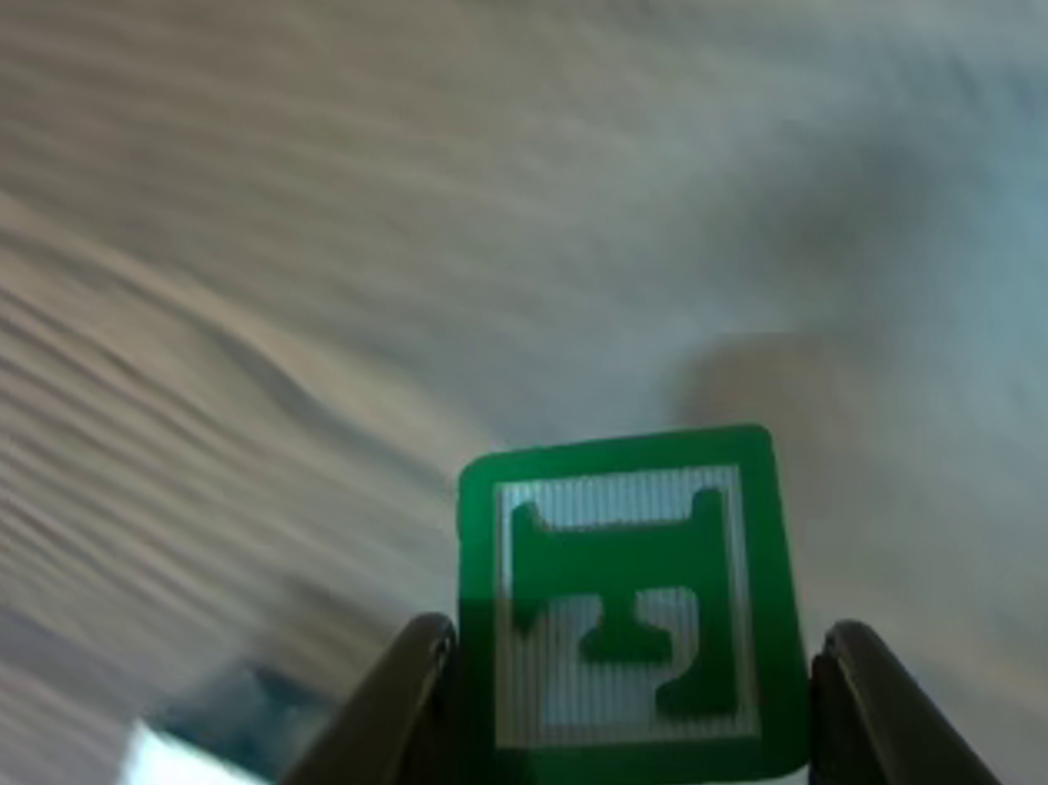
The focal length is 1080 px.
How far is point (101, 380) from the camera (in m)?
0.202
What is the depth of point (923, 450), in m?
0.175
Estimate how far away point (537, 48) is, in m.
0.187
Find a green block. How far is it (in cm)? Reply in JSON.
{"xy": [623, 587], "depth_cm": 9.3}
